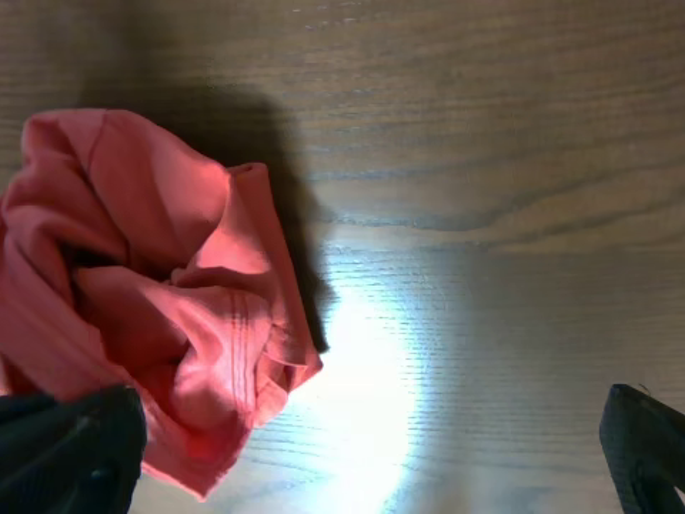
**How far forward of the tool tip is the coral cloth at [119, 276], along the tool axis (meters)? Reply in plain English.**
The gripper's remaining advance to be level with the coral cloth at [119, 276] is 0.148 meters.

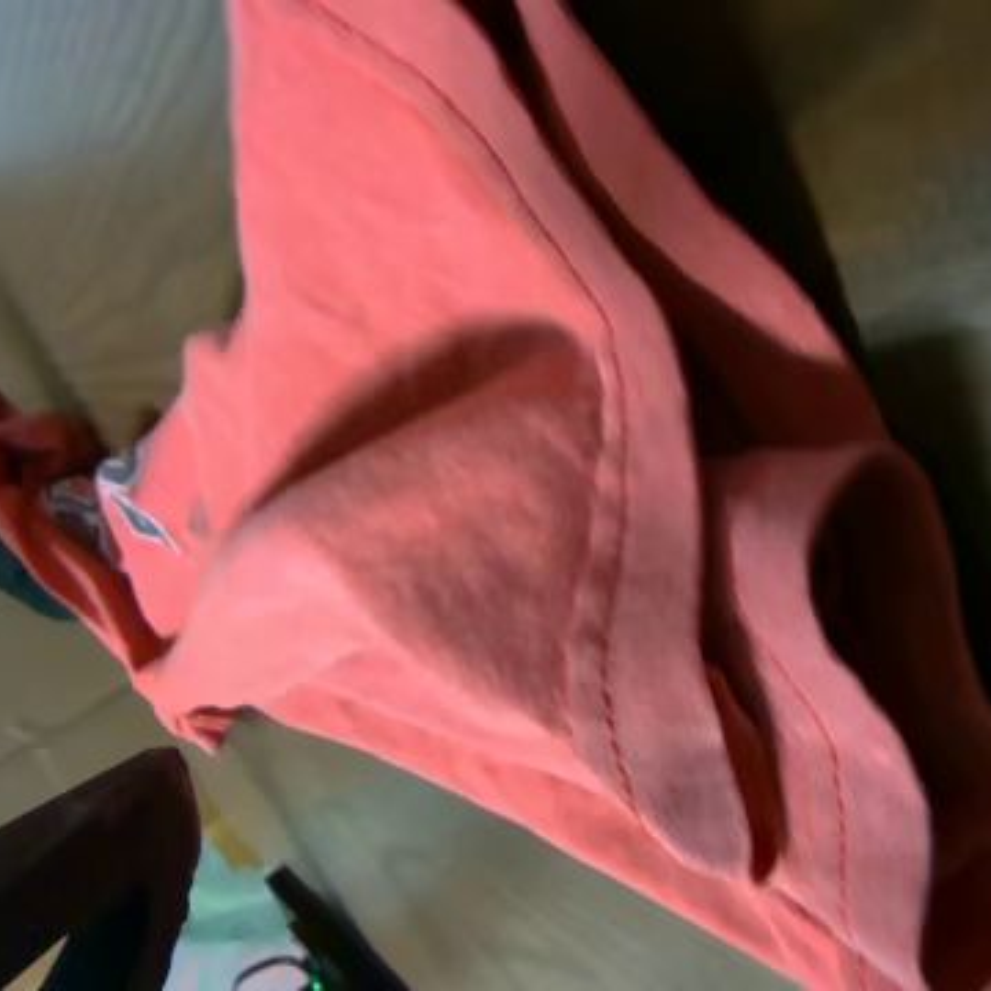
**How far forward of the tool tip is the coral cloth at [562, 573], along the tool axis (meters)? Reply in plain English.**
The gripper's remaining advance to be level with the coral cloth at [562, 573] is 0.023 meters.

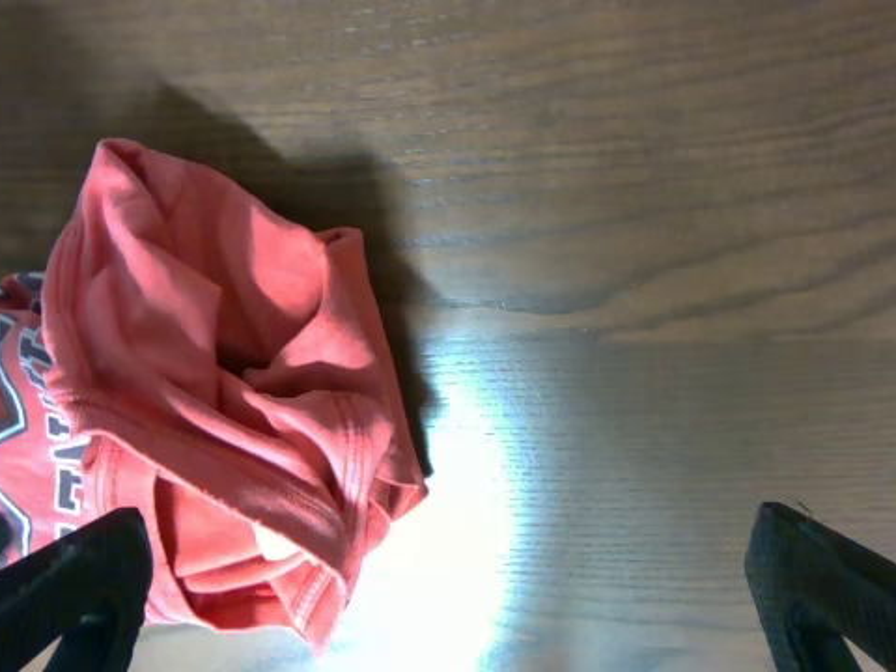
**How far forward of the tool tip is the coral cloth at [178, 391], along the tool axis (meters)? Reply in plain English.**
The gripper's remaining advance to be level with the coral cloth at [178, 391] is 0.133 meters.

